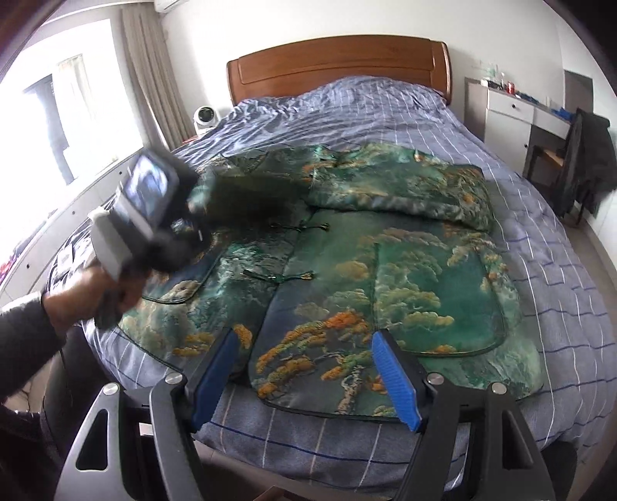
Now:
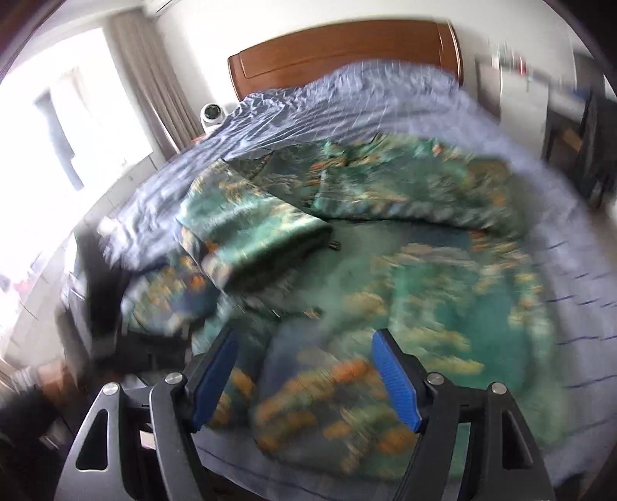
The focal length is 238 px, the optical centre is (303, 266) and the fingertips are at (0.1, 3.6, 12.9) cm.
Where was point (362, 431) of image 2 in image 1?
[355, 371]
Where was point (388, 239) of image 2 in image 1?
[371, 224]
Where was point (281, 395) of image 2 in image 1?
[279, 343]
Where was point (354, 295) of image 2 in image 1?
[343, 263]
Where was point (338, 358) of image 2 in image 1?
[330, 311]
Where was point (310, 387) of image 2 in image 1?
[306, 333]
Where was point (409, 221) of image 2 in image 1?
[390, 212]
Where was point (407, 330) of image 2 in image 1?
[389, 289]
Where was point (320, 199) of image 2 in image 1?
[312, 192]
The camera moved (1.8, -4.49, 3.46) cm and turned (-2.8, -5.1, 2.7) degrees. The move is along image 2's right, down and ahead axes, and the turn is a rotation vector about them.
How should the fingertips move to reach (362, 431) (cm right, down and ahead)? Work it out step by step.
In image 1: (355, 371)
Lens distortion: too large to triangulate
Estimated depth: about 13.7 cm
Right of the camera: about 4.2 cm
Down from the camera: about 11.8 cm
Offset = (right, down, depth) - fingertips = (4.2, 11.8, 13.7) - (0.1, 3.6, 12.9) = (4.1, 8.2, 0.8) cm
Between the fingers? no
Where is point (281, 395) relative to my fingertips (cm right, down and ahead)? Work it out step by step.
In image 1: (279, 343)
Lens distortion: too large to triangulate
Estimated depth: about 17.1 cm
Right of the camera: about -1.8 cm
Down from the camera: about 10.4 cm
Offset = (right, down, depth) - fingertips = (-1.8, 10.4, 17.1) - (0.1, 3.6, 12.9) = (-1.9, 6.8, 4.2) cm
Between the fingers? no
